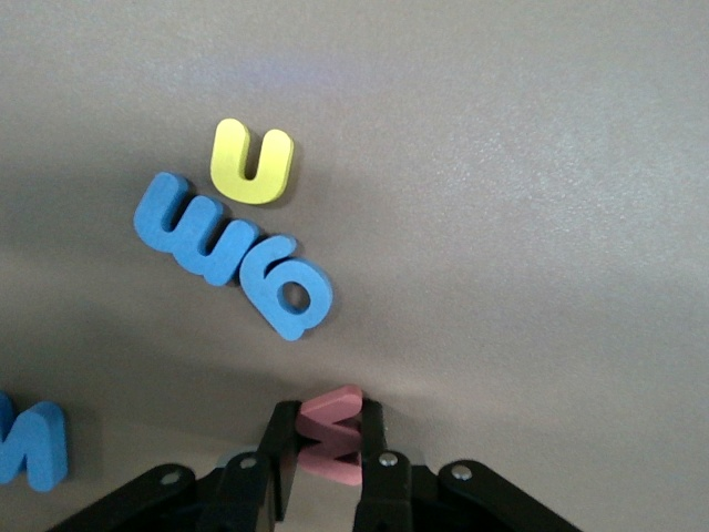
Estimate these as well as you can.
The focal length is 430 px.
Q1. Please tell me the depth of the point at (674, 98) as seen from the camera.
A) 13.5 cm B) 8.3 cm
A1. A) 13.5 cm

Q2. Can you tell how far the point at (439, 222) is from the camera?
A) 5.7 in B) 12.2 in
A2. A) 5.7 in

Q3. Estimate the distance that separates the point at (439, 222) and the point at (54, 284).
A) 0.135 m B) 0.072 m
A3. A) 0.135 m

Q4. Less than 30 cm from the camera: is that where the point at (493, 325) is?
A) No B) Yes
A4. B) Yes

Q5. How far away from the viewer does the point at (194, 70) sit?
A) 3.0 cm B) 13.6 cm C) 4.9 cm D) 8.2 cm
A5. B) 13.6 cm

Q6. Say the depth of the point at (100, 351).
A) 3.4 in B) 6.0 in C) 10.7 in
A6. B) 6.0 in

